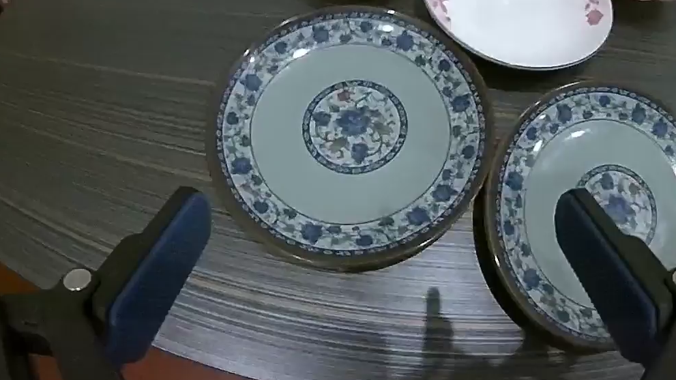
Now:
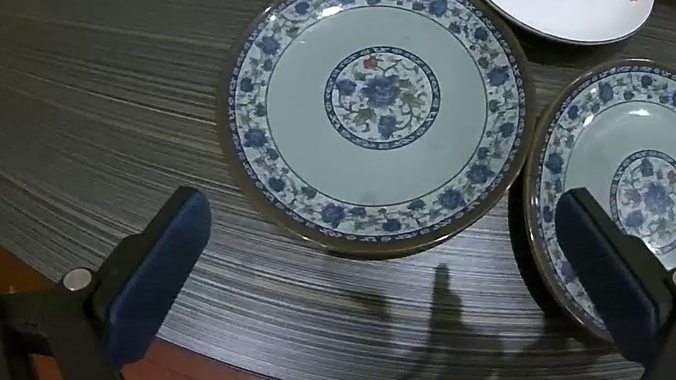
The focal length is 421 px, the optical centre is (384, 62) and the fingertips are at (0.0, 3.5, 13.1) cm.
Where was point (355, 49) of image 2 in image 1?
[330, 83]
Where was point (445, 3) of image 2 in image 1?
[411, 38]
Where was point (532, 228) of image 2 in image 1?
[494, 241]
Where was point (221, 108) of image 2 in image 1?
[209, 140]
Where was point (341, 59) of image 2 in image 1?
[317, 93]
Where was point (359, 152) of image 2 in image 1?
[335, 176]
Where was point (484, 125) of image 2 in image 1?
[448, 148]
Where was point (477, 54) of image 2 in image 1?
[441, 84]
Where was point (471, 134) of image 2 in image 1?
[436, 157]
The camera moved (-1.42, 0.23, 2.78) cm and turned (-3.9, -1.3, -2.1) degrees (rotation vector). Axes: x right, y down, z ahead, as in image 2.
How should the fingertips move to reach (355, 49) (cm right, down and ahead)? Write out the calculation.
Same point in image 1: (330, 83)
Lens distortion: too large to triangulate
Depth by eye ~ 28.2 cm
Right of the camera = (x - centre x) * depth / focal length = (355 - 384) * 28.2 / 421 = -1.9 cm
Down from the camera = (y - centre y) * depth / focal length = (49 - 62) * 28.2 / 421 = -0.9 cm
From the fingertips = (right, down, depth) - fingertips = (-1.9, -0.9, 28.2) - (0.0, 3.5, 13.1) = (-1.9, -4.4, 15.1) cm
Between the fingers? no
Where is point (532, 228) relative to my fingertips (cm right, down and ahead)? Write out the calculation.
Same point in image 1: (494, 241)
Lens distortion: too large to triangulate
Depth by eye ~ 20.5 cm
Right of the camera ~ 8.0 cm
Down from the camera ~ 9.0 cm
From the fingertips = (right, down, depth) - fingertips = (8.0, 9.0, 20.5) - (0.0, 3.5, 13.1) = (8.0, 5.5, 7.4) cm
Between the fingers? no
